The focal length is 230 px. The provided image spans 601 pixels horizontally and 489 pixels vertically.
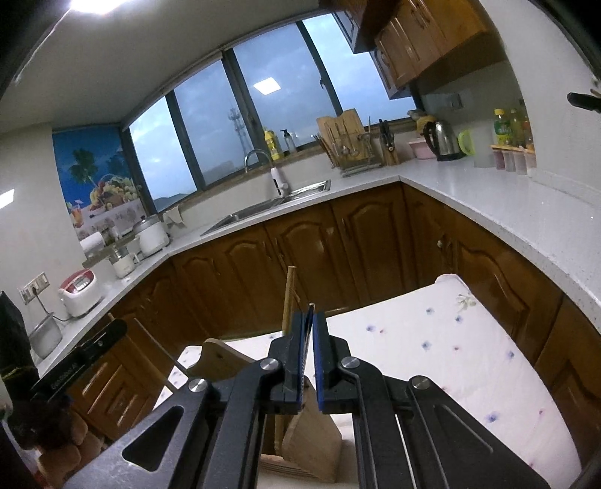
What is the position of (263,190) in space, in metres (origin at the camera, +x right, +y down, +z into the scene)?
(-0.311, -0.496, 1.661)

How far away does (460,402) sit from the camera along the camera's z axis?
0.194 metres

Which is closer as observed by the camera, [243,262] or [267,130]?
[243,262]

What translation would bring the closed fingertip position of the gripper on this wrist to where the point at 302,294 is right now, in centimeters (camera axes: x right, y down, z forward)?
(-1.5, 18.1, 123.0)

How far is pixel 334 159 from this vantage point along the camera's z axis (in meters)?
1.368

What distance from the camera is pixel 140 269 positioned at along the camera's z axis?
121.0cm

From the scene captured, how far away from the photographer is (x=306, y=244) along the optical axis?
4.002 feet

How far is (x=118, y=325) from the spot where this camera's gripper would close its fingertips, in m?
0.191

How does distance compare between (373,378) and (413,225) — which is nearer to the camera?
(373,378)

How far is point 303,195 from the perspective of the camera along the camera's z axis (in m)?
1.326

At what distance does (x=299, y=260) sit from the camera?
1.264 m

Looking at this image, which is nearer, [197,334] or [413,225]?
[413,225]

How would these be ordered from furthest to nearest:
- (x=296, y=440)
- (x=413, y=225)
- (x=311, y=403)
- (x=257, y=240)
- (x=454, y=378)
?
(x=257, y=240) > (x=413, y=225) > (x=454, y=378) > (x=311, y=403) > (x=296, y=440)

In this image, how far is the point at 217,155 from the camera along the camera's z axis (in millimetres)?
1758

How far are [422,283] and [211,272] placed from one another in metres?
1.253

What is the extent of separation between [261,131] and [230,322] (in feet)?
4.851

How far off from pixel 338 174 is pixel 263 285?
2.991 feet

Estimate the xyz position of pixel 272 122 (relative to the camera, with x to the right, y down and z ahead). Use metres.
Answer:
(-0.258, -1.069, 1.614)

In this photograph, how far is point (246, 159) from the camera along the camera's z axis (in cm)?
166.3

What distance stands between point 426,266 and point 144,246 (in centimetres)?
190.6

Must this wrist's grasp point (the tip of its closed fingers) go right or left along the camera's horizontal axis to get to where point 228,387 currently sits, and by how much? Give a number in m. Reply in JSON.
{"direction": "left", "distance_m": 0.026}

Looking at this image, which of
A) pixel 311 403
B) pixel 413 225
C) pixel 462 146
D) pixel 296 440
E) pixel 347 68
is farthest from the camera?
pixel 347 68

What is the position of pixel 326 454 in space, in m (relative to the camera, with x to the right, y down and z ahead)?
(0.020, 0.189, 0.161)

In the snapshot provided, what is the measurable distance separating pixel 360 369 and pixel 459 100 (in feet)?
5.128

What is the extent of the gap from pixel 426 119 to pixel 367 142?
1.519ft

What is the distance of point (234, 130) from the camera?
166.0cm

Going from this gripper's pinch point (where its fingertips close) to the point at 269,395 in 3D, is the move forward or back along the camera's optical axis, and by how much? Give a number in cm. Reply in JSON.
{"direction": "back", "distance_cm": 6.5}
